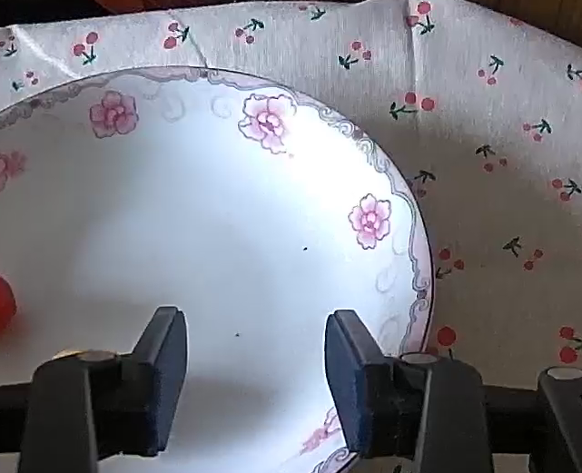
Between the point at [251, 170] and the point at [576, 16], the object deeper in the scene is the point at [576, 16].
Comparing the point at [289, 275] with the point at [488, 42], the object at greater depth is the point at [488, 42].
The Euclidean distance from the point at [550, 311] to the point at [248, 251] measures 10 cm.
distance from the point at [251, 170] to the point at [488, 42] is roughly 12 cm
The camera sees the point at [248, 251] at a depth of 23 cm.
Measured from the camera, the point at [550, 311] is 22 cm away.
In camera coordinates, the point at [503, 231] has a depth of 24 cm.
